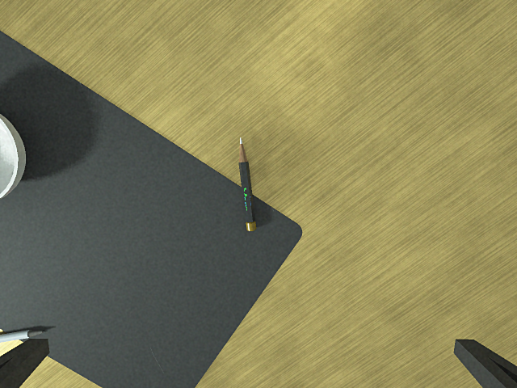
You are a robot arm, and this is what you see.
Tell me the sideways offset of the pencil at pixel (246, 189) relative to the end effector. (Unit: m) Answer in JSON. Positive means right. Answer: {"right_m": -0.007}
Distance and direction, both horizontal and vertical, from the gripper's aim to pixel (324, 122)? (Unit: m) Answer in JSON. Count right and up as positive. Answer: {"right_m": 0.068, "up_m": 0.065}
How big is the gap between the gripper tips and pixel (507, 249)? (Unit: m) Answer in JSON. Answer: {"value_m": 0.352}
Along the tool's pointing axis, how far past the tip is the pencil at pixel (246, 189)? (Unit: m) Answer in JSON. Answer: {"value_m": 0.232}
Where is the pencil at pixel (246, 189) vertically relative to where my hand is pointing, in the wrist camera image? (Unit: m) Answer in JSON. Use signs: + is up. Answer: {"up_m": 0.001}
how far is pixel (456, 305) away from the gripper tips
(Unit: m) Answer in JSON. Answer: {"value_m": 0.338}
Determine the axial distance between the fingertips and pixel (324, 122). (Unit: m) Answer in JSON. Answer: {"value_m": 0.241}
